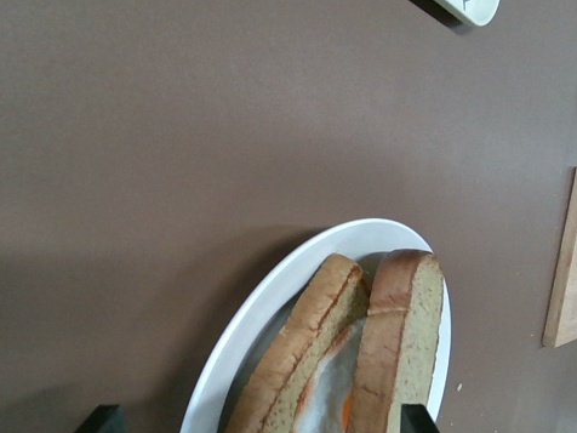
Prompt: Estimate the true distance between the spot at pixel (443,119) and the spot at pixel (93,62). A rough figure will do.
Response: 25 cm

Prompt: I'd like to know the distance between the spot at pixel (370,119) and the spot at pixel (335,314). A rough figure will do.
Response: 13 cm

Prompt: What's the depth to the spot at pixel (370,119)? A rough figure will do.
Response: 29 cm

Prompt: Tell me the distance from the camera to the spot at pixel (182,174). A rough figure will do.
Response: 20 cm

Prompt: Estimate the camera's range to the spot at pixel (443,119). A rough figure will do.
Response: 35 cm

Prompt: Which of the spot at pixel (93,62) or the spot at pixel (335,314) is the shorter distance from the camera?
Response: the spot at pixel (93,62)

